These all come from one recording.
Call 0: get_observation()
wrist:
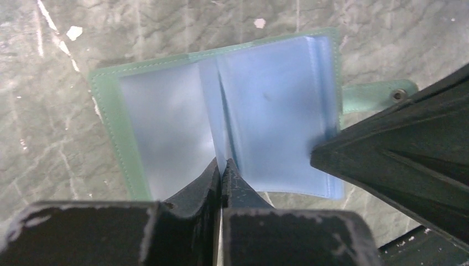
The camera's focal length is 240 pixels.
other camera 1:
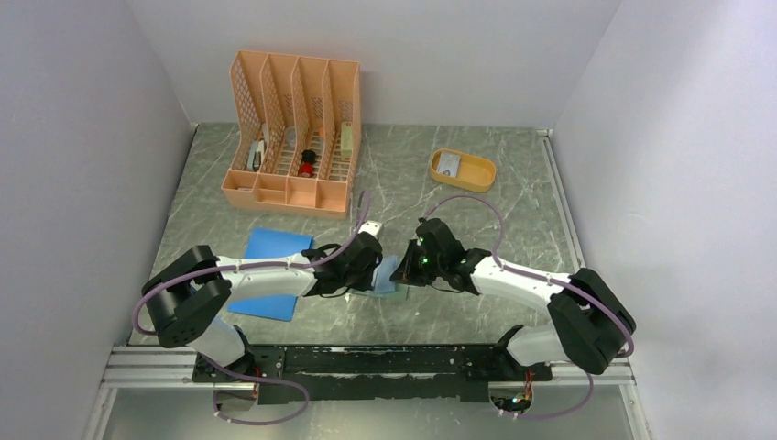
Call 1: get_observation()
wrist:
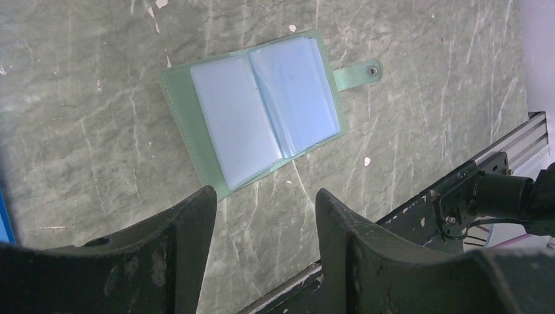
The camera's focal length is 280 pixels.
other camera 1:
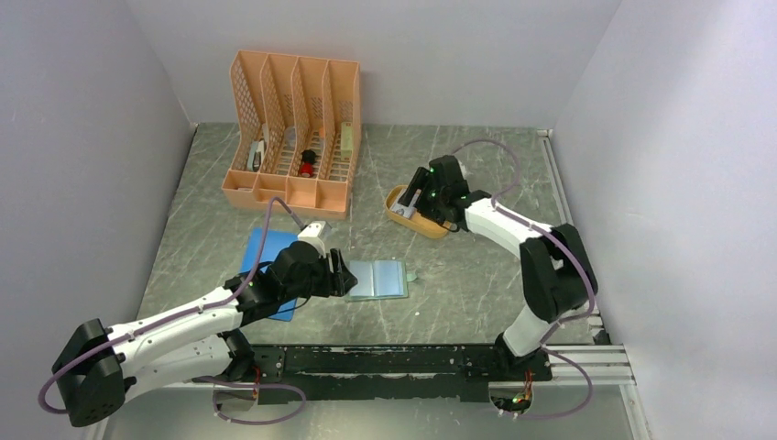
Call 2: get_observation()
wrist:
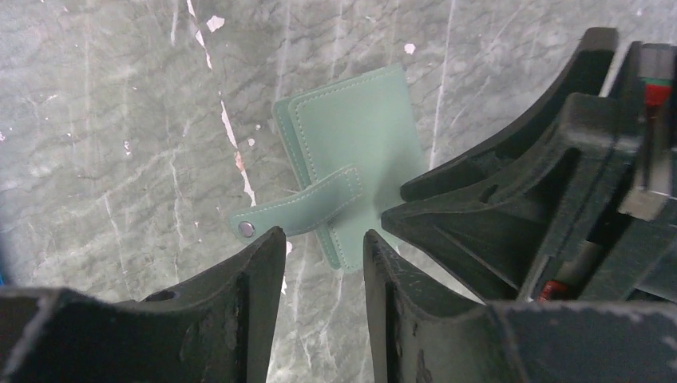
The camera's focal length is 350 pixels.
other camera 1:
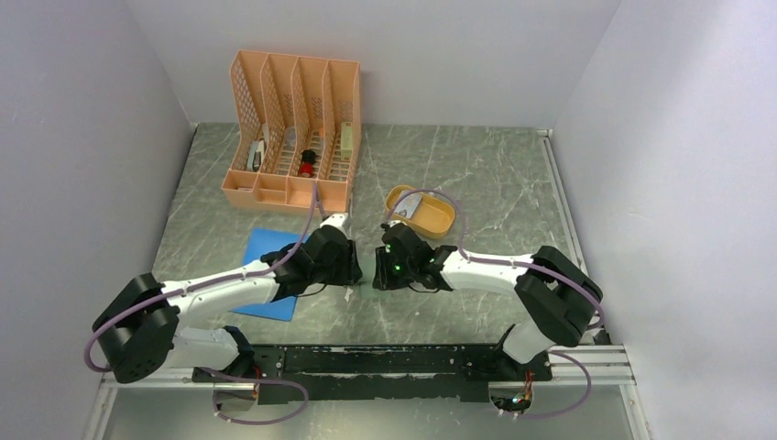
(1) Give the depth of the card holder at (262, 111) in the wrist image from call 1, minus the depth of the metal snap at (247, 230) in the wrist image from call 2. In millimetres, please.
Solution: 42 millimeters.
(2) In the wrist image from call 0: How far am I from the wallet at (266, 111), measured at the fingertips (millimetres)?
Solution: Roughly 41 millimeters.
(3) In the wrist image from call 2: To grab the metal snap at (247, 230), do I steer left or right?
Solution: Left.
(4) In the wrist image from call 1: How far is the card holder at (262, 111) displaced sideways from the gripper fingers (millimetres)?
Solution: Left 7 millimeters.
